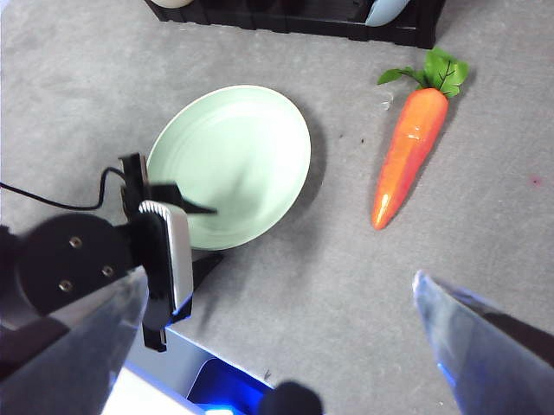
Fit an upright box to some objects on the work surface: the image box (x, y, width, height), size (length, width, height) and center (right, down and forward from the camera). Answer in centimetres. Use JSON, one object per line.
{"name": "orange toy carrot", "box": [371, 48, 97, 182], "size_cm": [17.7, 6.7, 3.9], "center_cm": [11.8, -6.8, 37.3]}

